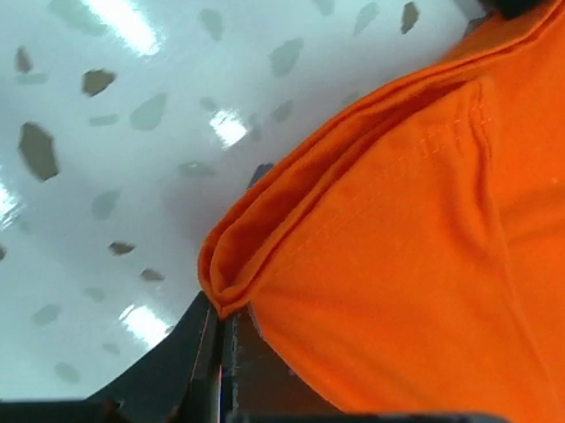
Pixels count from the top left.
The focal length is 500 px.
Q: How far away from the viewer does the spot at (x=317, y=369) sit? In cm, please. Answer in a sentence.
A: In this image, the depth of the spot at (x=317, y=369) is roughly 21.1 centimeters.
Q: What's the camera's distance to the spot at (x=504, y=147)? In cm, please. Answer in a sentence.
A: The spot at (x=504, y=147) is at a depth of 22.3 centimeters.
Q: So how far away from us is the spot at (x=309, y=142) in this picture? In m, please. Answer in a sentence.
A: The spot at (x=309, y=142) sits 0.191 meters from the camera.
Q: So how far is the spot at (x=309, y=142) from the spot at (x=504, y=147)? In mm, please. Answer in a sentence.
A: distance from the spot at (x=309, y=142) to the spot at (x=504, y=147) is roughly 92 millimeters
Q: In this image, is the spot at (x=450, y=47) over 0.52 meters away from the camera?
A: no
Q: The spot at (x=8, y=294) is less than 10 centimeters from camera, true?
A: no
